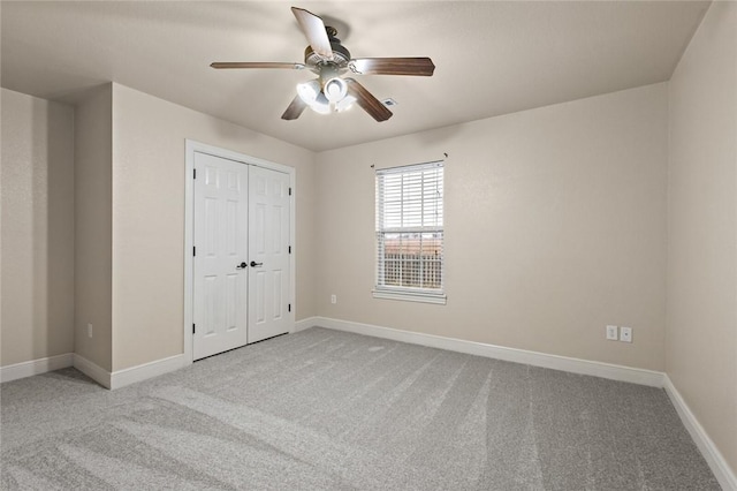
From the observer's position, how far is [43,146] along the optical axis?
125 inches

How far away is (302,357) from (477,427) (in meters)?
1.98

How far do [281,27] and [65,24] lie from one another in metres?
1.36

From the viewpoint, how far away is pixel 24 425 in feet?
7.30

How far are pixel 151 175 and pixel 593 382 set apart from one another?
4407 mm

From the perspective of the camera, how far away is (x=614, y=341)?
3.04 meters

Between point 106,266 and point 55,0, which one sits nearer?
point 55,0

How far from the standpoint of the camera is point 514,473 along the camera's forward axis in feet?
5.82

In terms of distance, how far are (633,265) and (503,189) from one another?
1.33 meters

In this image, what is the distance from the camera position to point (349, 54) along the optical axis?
2.20 meters

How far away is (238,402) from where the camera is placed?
101 inches

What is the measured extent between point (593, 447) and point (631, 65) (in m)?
2.71

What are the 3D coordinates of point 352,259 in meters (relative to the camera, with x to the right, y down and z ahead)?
(-0.22, 0.20, 4.71)

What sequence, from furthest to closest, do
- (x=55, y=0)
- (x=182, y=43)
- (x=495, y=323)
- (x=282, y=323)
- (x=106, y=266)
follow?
(x=282, y=323) → (x=495, y=323) → (x=106, y=266) → (x=182, y=43) → (x=55, y=0)

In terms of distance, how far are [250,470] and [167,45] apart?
9.06ft

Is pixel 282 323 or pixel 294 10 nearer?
pixel 294 10

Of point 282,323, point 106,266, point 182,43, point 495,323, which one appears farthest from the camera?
point 282,323

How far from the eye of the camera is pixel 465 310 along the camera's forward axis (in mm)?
3805

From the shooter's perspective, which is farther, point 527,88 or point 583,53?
point 527,88

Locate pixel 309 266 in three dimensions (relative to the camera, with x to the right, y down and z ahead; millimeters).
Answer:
(-872, 313, 4957)

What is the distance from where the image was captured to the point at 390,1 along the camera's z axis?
192 centimetres

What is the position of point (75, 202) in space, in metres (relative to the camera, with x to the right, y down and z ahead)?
(-2.90, -0.43, 3.33)

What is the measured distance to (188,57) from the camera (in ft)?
8.20
